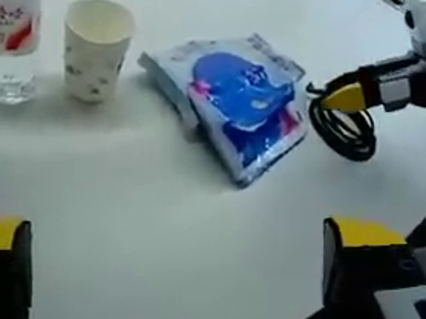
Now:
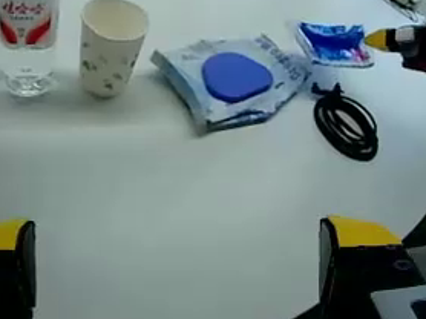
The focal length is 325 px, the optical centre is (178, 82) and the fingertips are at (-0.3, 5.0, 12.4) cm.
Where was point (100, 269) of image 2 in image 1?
[94, 280]
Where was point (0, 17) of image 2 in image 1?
out of view
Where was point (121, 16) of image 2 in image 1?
[106, 18]
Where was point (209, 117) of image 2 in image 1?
[200, 121]
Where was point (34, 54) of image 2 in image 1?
[17, 60]
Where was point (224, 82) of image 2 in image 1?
[215, 83]
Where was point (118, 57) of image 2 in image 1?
[104, 61]
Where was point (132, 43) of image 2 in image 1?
[118, 46]
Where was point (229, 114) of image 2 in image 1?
[220, 117]
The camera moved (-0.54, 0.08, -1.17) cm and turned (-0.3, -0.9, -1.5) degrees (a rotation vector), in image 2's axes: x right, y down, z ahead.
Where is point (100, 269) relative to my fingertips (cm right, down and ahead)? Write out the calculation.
Same point in image 1: (94, 280)
Lens distortion: too large to triangulate
Depth ≈ 19.2 cm
Right of the camera ≈ -5.3 cm
Down from the camera ≈ 12.8 cm
Offset = (right, down, depth) − fingertips = (-5.3, 12.8, 19.2) − (-0.3, 5.0, 12.4) = (-5.0, 7.8, 6.8) cm
Between the fingers? no
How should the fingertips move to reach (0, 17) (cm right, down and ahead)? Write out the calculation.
Same point in image 1: out of view, so can't triangulate
Depth ≈ 22.5 cm
Right of the camera ≈ -14.0 cm
Down from the camera ≈ -5.1 cm
Offset = (right, down, depth) − fingertips = (-14.0, -5.1, 22.5) − (-0.3, 5.0, 12.4) = (-13.7, -10.1, 10.1) cm
Between the fingers? no
